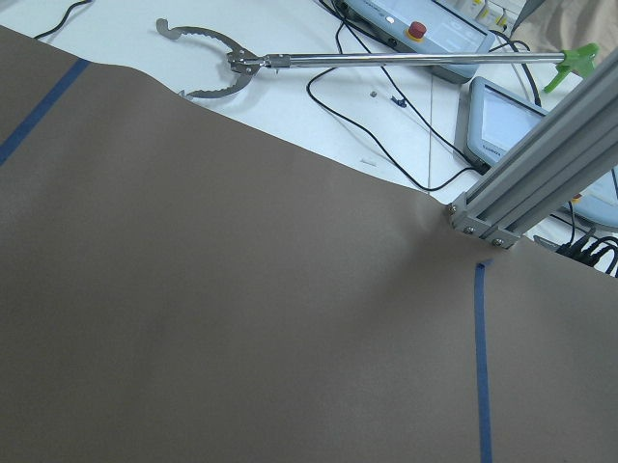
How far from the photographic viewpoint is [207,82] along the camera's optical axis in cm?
58.2

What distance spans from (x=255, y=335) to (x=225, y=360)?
0.091 feet

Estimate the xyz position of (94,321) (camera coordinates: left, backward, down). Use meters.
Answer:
(0.135, -0.282, 0.055)

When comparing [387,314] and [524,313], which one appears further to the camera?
[524,313]

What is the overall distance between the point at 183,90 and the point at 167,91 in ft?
0.520

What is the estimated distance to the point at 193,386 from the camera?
282 mm

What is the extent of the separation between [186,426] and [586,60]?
903mm

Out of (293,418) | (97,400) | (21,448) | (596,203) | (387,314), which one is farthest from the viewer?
(596,203)

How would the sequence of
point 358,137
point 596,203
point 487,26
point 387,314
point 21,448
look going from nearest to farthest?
1. point 21,448
2. point 387,314
3. point 358,137
4. point 596,203
5. point 487,26

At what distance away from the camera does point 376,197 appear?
0.430 m

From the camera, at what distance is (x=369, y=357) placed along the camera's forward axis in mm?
336

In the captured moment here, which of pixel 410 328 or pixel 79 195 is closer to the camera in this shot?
pixel 79 195

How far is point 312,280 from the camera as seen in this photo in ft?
1.165

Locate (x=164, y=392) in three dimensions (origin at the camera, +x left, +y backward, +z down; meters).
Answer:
(0.089, -0.275, 0.097)

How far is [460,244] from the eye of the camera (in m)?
0.432

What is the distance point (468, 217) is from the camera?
1.385ft

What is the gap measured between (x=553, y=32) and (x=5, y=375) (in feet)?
3.701

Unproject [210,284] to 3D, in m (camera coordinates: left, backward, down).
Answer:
(0.071, -0.323, 0.036)

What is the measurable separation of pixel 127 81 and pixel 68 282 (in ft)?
0.652

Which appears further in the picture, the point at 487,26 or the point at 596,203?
the point at 487,26

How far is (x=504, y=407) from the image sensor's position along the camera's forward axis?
1.163 feet

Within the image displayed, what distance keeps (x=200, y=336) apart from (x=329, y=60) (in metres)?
0.473

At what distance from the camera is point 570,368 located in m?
0.400
